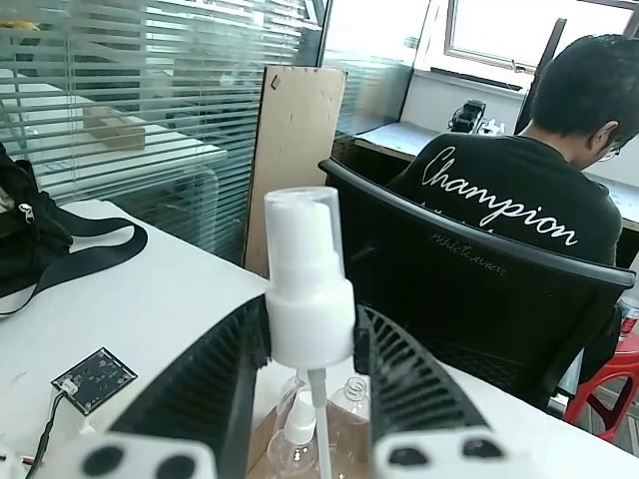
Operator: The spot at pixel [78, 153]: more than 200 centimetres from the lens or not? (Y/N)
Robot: N
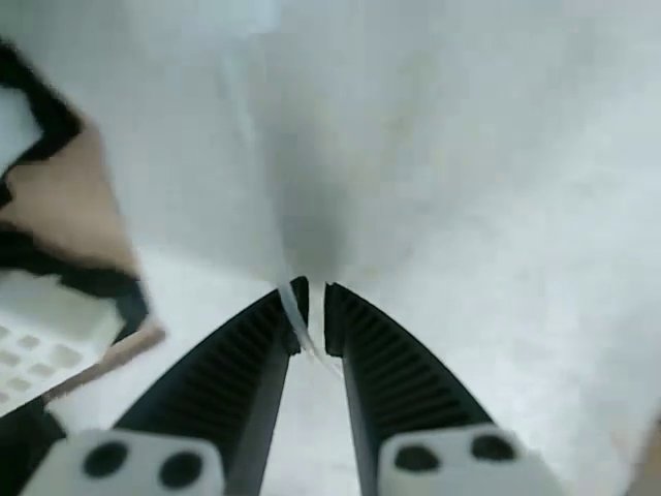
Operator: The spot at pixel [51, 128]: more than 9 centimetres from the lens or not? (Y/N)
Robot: Y
